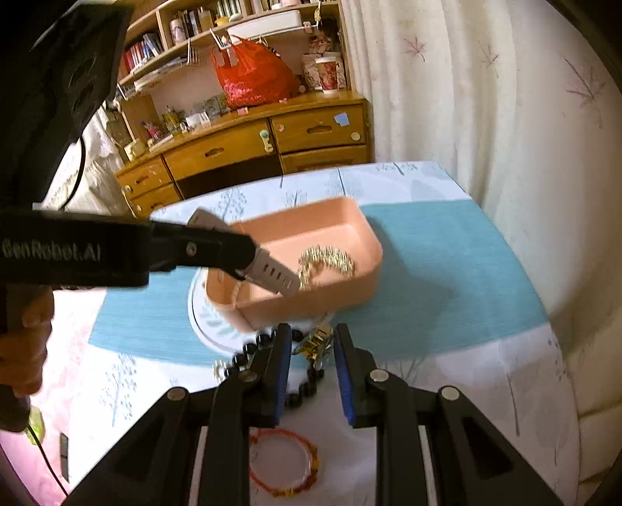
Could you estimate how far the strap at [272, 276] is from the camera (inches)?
5.7
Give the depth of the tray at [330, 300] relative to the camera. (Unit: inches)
8.5
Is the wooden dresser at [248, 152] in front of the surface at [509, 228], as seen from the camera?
nope
